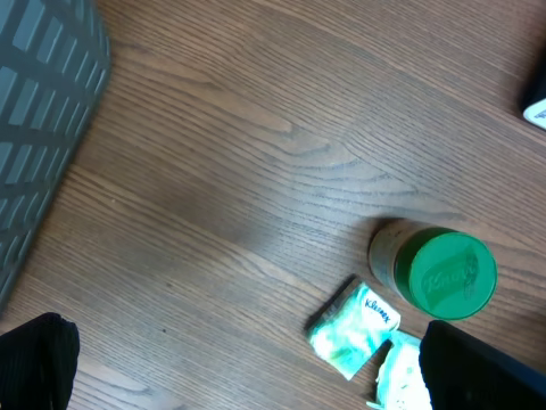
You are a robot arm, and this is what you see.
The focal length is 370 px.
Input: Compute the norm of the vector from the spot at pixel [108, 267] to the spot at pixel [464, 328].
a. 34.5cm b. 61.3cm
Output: a
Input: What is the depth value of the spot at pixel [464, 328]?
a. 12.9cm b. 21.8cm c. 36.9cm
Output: c
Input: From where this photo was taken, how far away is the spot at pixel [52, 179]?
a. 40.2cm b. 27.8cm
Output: b
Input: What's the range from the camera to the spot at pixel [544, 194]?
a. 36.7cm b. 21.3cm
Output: a
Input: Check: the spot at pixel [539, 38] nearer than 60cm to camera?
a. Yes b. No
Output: a
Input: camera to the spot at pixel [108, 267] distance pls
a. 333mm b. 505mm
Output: a
